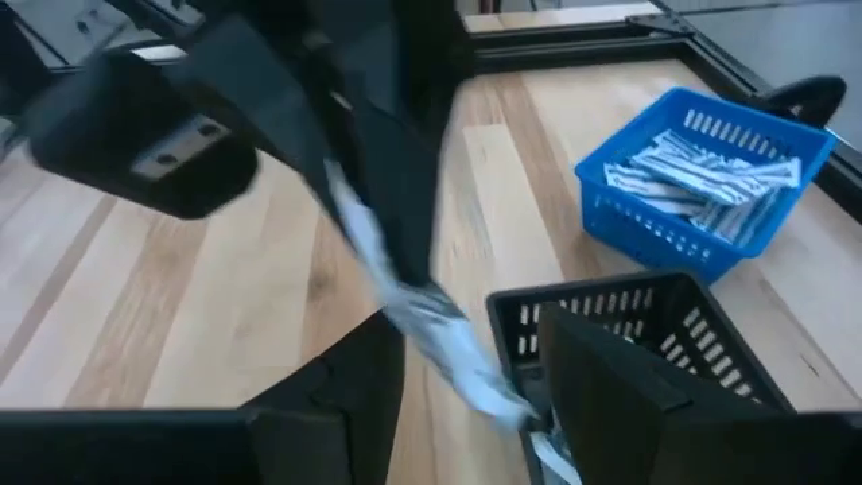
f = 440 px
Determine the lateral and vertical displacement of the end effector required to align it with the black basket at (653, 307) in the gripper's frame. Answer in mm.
109 right / 60 down
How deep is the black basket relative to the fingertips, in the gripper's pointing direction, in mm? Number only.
114
